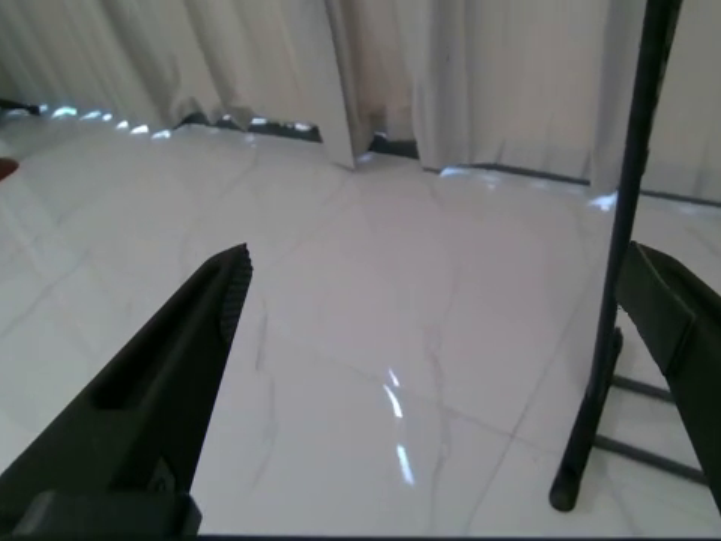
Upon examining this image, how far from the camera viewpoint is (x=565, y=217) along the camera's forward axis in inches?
53.61

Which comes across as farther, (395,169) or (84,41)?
(84,41)

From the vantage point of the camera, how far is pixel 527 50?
4.345 ft

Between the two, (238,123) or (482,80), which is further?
(238,123)

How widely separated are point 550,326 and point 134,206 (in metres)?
1.516

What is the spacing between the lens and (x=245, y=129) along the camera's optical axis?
2.212 meters

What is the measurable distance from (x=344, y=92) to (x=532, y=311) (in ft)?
3.278

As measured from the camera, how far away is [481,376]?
982 mm

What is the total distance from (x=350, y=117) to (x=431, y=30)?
445 millimetres

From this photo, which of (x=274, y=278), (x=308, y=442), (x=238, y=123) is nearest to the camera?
(x=308, y=442)

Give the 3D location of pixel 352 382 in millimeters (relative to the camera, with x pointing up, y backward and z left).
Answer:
(-235, -1031, 15)

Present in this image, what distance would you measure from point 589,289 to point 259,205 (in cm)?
109.4

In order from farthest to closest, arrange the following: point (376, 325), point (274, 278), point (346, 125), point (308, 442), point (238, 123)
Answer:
point (238, 123)
point (346, 125)
point (274, 278)
point (376, 325)
point (308, 442)

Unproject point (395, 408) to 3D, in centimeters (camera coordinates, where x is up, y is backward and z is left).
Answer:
(-27.1, -95.9, -7.2)

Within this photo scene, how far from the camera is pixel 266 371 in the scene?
109.9 cm

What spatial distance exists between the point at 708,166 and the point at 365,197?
990mm

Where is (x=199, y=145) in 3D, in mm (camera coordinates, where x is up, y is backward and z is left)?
(556, -2223, 710)

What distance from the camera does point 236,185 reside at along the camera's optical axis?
1.845 meters

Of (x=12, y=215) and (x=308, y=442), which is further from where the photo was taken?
(x=12, y=215)

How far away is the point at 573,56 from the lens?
1253 mm

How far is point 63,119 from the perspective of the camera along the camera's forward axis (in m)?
2.854

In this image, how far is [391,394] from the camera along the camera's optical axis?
3.240 feet

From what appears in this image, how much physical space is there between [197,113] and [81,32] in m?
0.605
